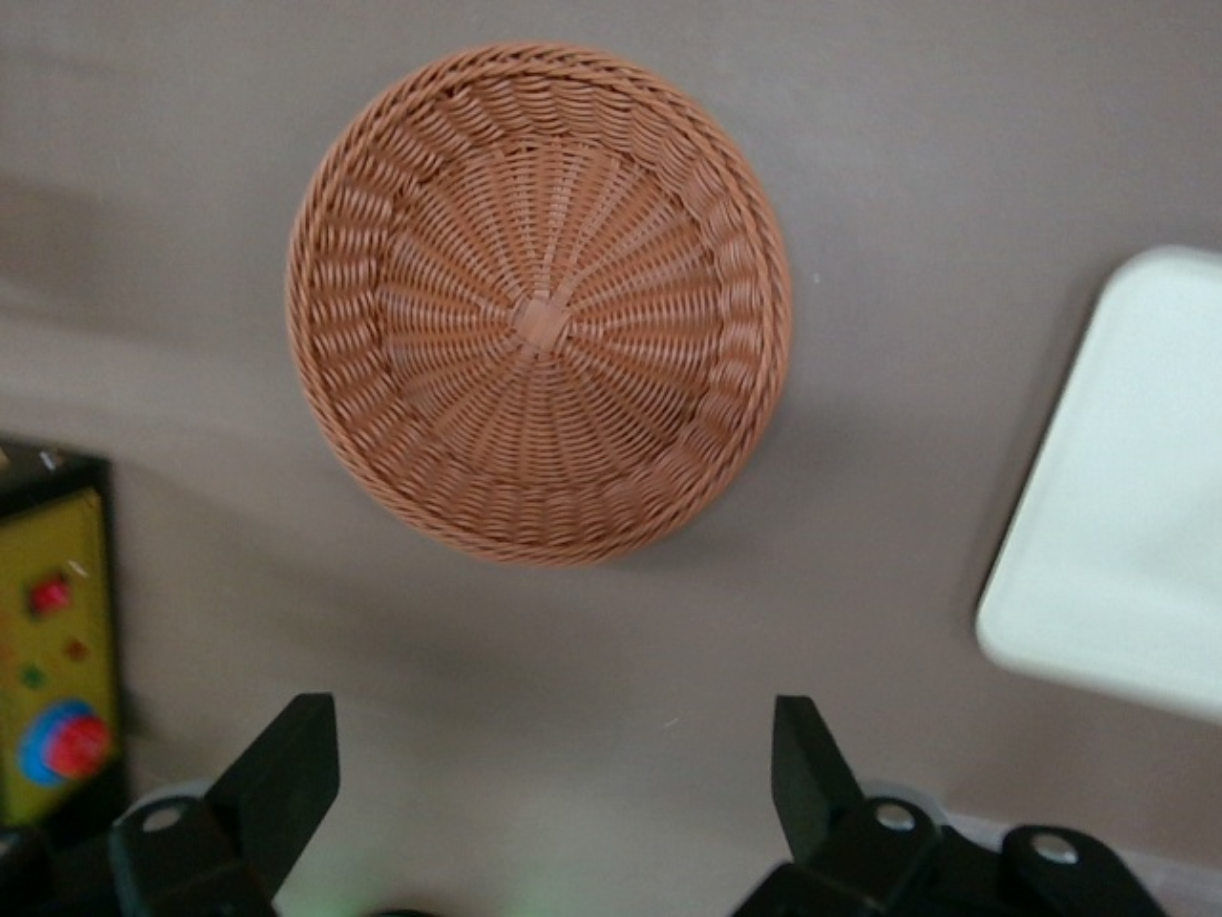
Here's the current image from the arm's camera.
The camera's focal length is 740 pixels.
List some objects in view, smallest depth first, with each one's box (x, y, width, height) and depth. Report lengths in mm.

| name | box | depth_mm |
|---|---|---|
| brown wicker basket | [288, 44, 502, 520] | 462 |
| white plastic tray | [978, 248, 244, 472] | 472 |
| yellow black control box | [0, 441, 128, 401] | 547 |

